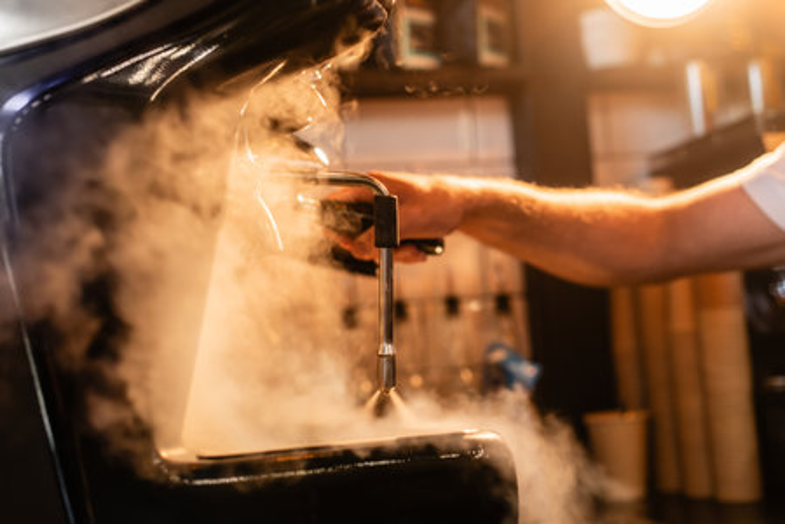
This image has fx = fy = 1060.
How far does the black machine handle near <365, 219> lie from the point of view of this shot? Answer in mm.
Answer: roughly 972 mm
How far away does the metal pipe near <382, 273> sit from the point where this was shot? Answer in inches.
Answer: roughly 34.2 in
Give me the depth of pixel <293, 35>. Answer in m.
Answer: roughly 0.806 m
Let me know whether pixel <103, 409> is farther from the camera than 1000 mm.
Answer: no
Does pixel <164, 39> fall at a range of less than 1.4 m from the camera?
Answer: yes
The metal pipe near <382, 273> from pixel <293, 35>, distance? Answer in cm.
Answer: roughly 20.3 cm
